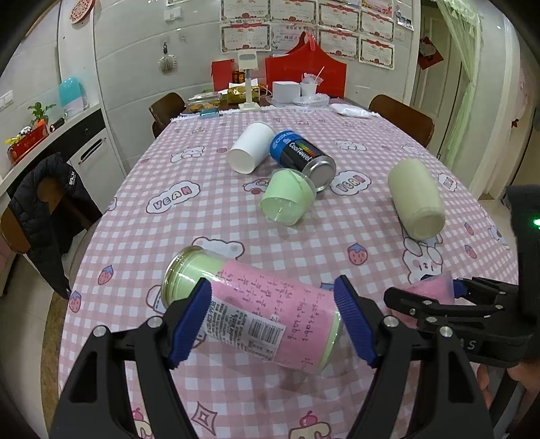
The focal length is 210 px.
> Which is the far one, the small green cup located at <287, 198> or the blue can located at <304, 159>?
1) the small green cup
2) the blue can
2)
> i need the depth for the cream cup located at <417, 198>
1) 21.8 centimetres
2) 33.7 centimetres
1)
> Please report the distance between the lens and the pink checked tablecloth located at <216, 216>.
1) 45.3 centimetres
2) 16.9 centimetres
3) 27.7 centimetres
3)
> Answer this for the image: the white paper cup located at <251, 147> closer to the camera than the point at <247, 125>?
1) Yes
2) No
1)
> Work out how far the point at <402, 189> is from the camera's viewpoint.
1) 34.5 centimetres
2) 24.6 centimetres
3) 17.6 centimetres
2)
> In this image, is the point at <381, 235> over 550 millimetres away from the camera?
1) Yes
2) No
2)
